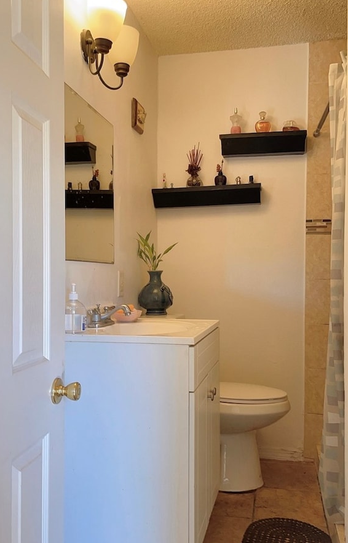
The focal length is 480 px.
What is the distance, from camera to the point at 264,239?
2825 mm

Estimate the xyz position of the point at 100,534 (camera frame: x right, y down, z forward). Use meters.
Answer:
(-0.23, 0.81, 1.44)

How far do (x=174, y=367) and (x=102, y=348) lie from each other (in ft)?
0.75

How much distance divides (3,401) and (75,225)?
103 centimetres

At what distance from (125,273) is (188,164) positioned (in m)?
0.94

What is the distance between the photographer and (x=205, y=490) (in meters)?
1.60

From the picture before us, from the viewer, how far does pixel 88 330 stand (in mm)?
1609

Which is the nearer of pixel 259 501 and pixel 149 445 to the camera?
pixel 149 445

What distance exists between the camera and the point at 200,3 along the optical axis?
234 cm

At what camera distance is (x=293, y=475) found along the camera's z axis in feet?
8.34

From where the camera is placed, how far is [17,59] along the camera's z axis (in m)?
0.89

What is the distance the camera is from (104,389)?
1451 mm

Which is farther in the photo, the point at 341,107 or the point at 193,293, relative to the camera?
the point at 193,293

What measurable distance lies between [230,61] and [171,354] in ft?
6.96

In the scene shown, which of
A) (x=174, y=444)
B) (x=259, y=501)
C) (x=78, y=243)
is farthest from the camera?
(x=259, y=501)

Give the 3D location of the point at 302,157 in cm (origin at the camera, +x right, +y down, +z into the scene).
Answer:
(74, -66, 278)

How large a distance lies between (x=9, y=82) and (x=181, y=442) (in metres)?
1.06

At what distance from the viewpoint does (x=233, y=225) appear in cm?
286

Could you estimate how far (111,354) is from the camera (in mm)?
1450

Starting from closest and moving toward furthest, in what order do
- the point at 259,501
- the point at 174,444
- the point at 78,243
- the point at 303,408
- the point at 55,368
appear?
the point at 55,368, the point at 174,444, the point at 78,243, the point at 259,501, the point at 303,408

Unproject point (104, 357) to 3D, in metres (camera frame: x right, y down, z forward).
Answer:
(-0.21, 0.26, 1.46)

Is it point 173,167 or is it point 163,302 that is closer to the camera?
point 163,302

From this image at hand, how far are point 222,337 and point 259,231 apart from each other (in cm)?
67
